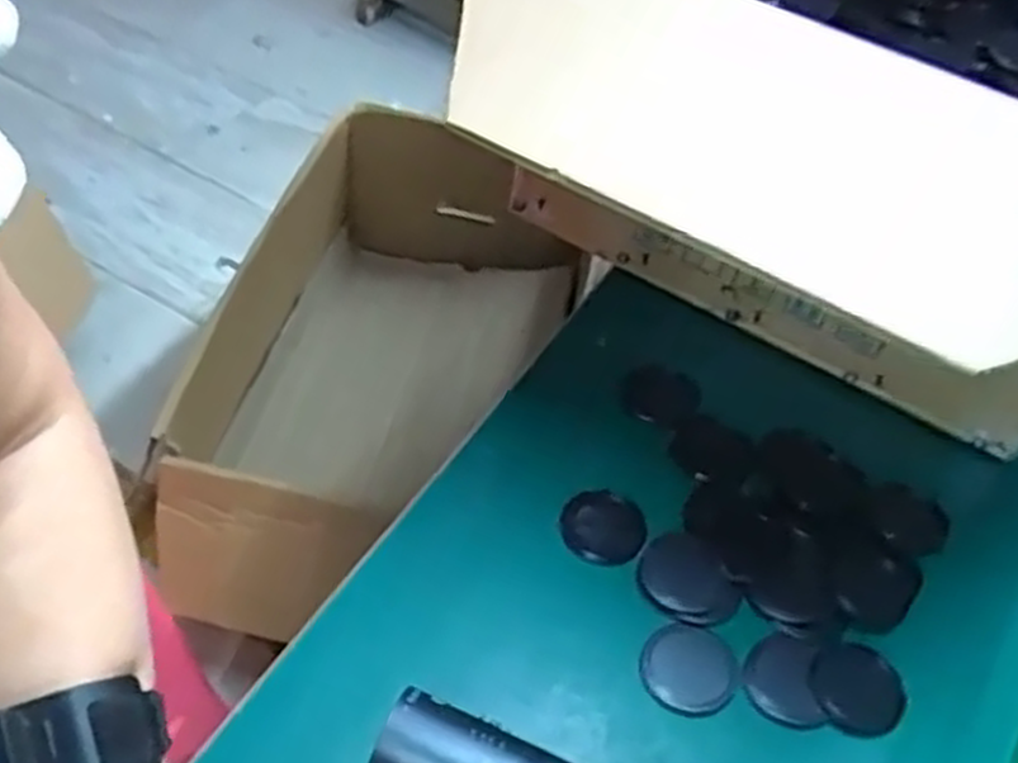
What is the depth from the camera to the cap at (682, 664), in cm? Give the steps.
Edge pixels: (638, 669), (738, 669)
Actual size across the line of sight ≈ 5.5 cm
Size in pixels = 738 − 638 = 100 px
Focal length ≈ 1000 px
Depth = focal length × actual size ÷ size in pixels = 1000 × 5.5 ÷ 100 = 55.0 cm
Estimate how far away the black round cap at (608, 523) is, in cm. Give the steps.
Edge pixels: (558, 526), (647, 526)
Actual size across the line of sight ≈ 5.2 cm
Size in pixels = 647 − 558 = 89 px
Depth = focal length × actual size ÷ size in pixels = 1000 × 5.2 ÷ 89 = 58.4 cm
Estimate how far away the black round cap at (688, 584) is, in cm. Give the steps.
Edge pixels: (647, 544), (728, 619)
Actual size across the line of sight ≈ 6.4 cm
Size in pixels = √((728 − 647)² + (619 − 544)²) = 110 px
Depth = focal length × actual size ÷ size in pixels = 1000 × 6.4 ÷ 110 = 58.2 cm
